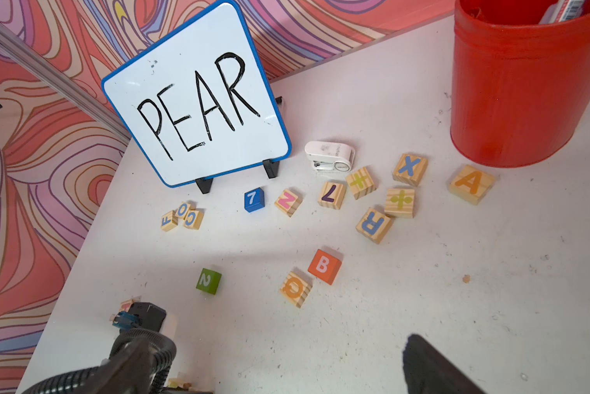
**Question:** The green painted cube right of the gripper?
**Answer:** no

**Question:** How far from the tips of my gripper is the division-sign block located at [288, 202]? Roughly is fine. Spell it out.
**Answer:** thirty centimetres

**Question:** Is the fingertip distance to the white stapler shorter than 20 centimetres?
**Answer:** no

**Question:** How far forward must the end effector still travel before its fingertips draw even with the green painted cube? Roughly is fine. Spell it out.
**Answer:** twenty-four centimetres

